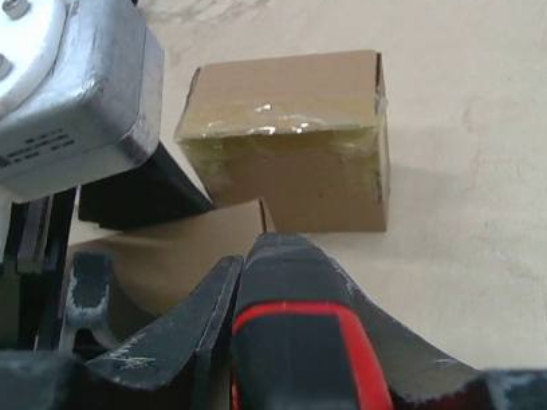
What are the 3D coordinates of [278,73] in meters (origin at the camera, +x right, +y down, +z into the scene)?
(0.003, -0.076, 0.304)

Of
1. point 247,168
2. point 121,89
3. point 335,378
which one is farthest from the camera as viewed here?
point 247,168

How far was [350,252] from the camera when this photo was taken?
34.1 cm

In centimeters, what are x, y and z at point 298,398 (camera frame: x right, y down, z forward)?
(0.3, 2.4, 6.5)

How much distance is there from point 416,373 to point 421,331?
243mm

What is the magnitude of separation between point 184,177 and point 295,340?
0.583 feet

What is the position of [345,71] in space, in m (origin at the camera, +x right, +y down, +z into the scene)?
(0.040, -0.074, 0.293)

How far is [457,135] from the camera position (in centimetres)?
37.9

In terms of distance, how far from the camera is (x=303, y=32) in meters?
0.49

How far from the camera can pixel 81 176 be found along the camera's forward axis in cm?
12.1

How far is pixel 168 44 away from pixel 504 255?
1.235 ft

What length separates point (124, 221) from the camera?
0.25 metres

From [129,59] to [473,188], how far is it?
287mm

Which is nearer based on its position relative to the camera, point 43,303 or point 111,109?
point 111,109

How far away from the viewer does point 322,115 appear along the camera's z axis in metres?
0.28

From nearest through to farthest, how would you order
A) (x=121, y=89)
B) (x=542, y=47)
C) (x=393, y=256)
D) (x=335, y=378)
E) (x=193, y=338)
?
(x=335, y=378)
(x=193, y=338)
(x=121, y=89)
(x=393, y=256)
(x=542, y=47)

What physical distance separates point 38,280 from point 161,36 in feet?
1.37

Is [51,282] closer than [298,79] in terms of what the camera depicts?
Yes

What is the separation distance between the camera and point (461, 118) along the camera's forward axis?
0.39 meters

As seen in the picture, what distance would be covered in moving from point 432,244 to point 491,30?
221 mm

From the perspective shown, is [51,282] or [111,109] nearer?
[111,109]

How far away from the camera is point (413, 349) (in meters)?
0.08

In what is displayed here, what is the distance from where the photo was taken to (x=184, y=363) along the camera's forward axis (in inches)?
2.97
